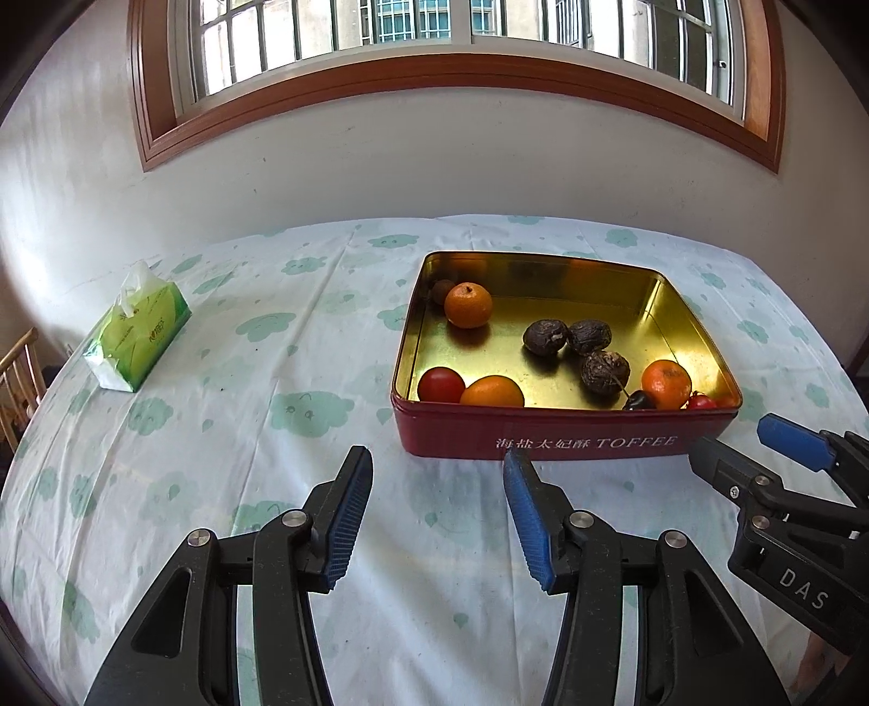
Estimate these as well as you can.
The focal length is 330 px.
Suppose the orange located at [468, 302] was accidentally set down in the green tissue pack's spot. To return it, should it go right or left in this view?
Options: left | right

right

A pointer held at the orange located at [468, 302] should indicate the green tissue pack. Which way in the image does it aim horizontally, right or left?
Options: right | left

left

